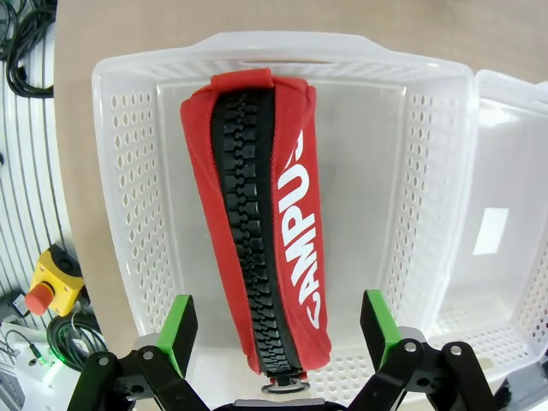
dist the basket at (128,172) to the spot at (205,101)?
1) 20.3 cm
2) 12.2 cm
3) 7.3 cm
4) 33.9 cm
3
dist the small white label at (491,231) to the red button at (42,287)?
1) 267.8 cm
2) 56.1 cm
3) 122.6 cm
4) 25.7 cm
2
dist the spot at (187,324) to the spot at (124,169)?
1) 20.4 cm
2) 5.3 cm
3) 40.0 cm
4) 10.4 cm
4
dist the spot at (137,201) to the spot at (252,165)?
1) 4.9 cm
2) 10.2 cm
2
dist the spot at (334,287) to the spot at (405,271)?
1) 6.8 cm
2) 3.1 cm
1
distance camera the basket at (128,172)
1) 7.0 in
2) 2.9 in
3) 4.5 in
1
